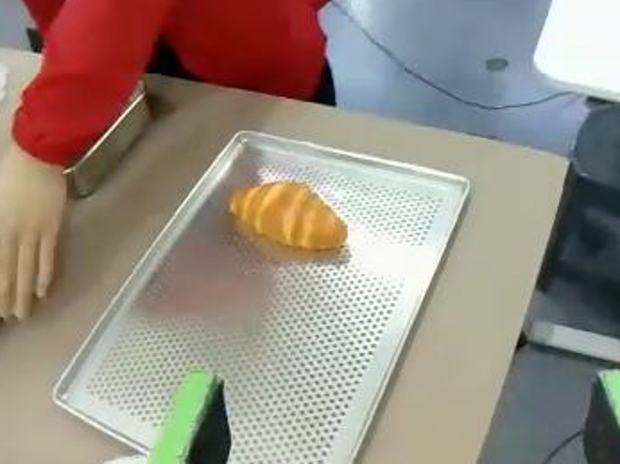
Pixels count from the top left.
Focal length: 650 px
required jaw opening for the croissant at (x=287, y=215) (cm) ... 7.2
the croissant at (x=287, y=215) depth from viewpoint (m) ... 0.661
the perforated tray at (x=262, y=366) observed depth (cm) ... 59.0
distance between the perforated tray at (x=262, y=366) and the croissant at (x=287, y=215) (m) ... 0.158
